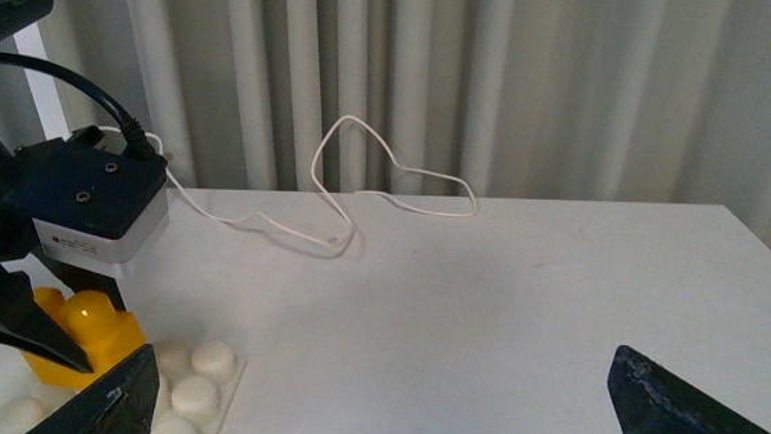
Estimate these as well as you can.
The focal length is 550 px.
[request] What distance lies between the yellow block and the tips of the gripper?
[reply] Around 22.0 centimetres.
